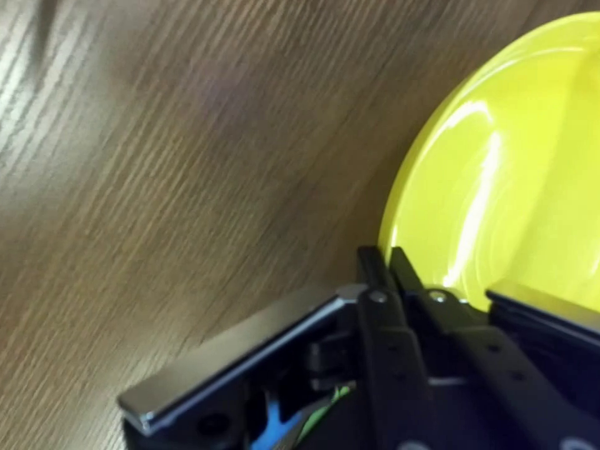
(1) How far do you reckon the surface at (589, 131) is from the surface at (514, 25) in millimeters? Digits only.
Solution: 61
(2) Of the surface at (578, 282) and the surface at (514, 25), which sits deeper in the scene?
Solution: surface at (578, 282)
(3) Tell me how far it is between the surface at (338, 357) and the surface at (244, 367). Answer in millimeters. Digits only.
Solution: 30
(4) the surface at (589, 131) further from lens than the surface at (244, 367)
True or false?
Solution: true
